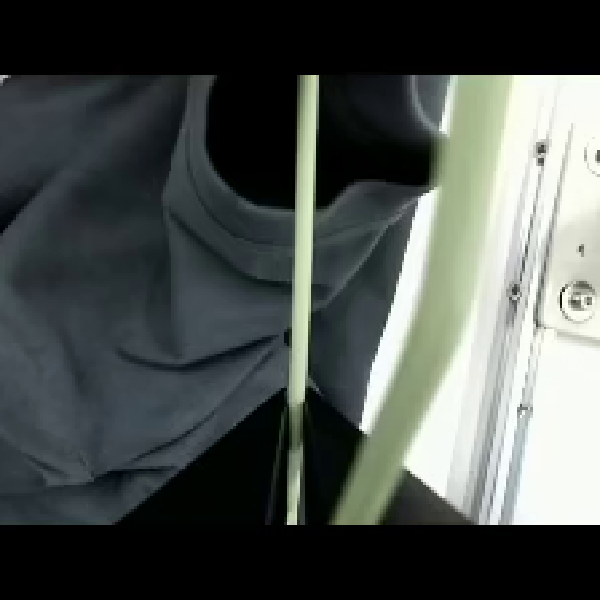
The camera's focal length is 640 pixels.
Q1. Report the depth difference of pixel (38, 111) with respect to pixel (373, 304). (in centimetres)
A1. -5.5 centimetres

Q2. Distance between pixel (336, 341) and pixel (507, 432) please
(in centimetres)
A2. 10.4 centimetres

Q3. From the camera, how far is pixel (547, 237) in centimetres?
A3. 29.7 centimetres

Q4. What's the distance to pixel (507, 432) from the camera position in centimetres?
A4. 30.0 centimetres

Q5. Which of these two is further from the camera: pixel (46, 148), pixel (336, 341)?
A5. pixel (336, 341)

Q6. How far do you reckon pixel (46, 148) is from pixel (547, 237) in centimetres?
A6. 21.8 centimetres

